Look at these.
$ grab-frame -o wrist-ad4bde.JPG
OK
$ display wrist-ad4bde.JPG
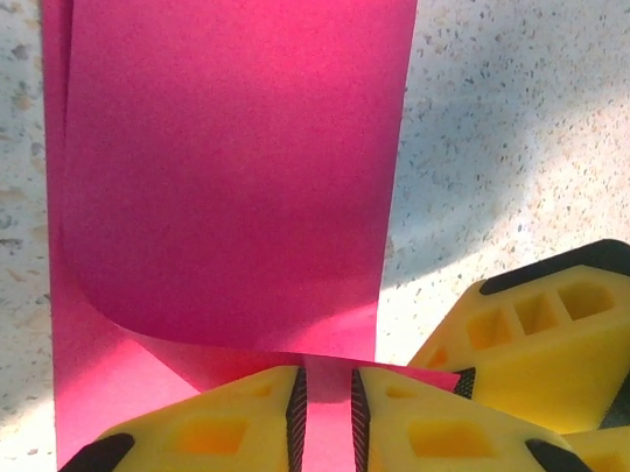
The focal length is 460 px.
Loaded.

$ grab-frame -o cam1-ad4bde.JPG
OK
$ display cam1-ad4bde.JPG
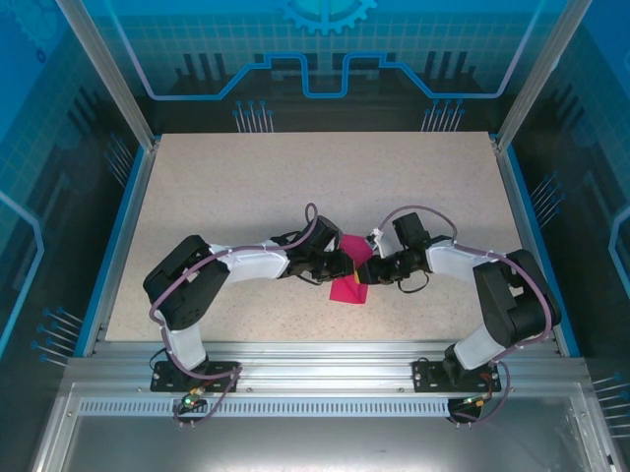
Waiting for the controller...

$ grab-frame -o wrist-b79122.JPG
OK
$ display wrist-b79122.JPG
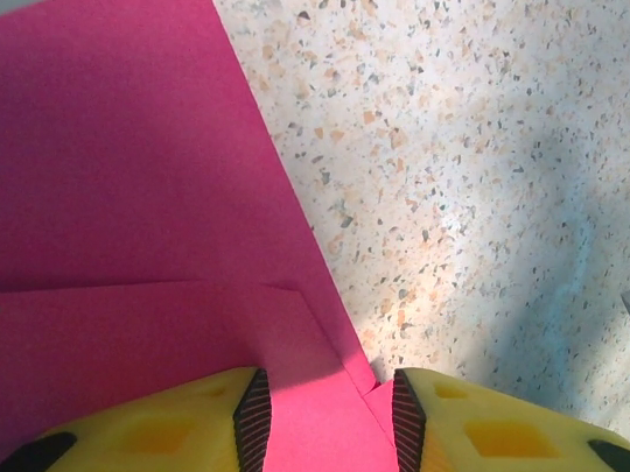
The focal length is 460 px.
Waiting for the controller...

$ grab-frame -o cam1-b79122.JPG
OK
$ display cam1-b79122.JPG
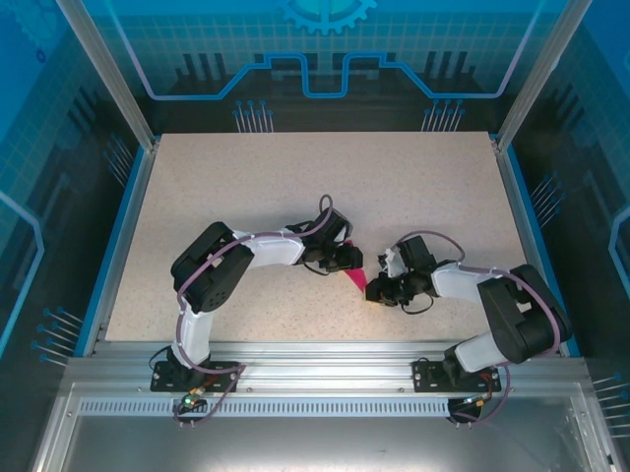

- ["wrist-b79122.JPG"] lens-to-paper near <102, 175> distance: 7 cm
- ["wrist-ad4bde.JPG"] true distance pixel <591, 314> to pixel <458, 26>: 10 cm
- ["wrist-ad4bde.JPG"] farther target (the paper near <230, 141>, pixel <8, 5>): the paper near <230, 141>
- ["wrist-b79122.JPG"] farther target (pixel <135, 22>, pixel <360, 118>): pixel <360, 118>
